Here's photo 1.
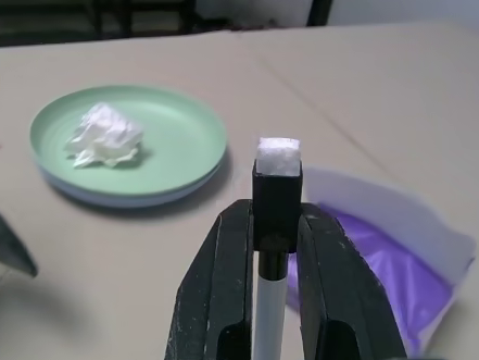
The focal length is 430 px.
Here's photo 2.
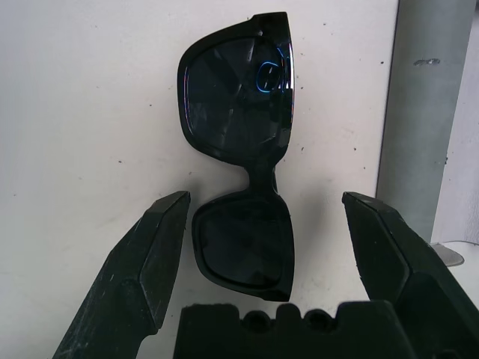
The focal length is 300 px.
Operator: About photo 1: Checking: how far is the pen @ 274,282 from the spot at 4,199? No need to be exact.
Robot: about 327 millimetres
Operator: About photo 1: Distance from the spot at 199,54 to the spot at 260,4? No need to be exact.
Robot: about 1945 millimetres
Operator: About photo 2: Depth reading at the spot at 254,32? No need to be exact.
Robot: about 121 millimetres
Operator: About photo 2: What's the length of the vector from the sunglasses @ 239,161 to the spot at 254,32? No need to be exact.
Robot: about 54 millimetres
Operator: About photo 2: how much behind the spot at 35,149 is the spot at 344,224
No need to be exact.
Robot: about 49 millimetres
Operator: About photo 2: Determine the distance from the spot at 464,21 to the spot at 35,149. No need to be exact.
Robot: about 195 millimetres
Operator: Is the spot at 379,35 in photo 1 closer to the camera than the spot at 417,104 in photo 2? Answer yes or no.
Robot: no
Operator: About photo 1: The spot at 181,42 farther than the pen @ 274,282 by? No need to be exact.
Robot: about 575 millimetres
